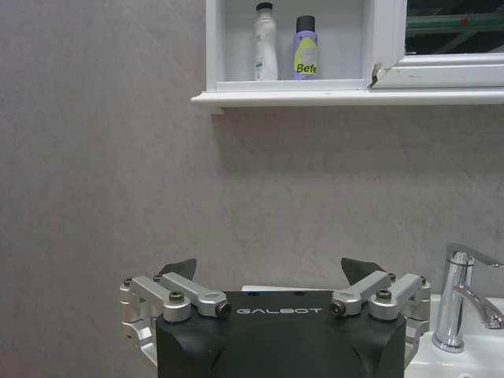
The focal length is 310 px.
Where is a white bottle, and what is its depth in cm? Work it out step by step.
Location: (266, 64)
Opposite edges: (256, 41), (276, 41)
Size in pixels = 276 - 256 = 20 px
Physical size ≈ 3.7 cm
Depth = focal length · physical size / size in pixels = 310 · 3.7 / 20 = 57.4 cm
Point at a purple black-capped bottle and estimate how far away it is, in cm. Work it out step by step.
Location: (307, 38)
Opposite edges: (294, 48), (317, 48)
Size in pixels = 317 - 294 = 23 px
Physical size ≈ 4.2 cm
Depth = focal length · physical size / size in pixels = 310 · 4.2 / 23 = 56.6 cm
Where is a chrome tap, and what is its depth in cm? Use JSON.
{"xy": [461, 257], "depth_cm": 52.1}
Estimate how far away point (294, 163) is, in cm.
63.7
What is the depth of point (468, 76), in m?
0.475
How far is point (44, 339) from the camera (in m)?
0.768
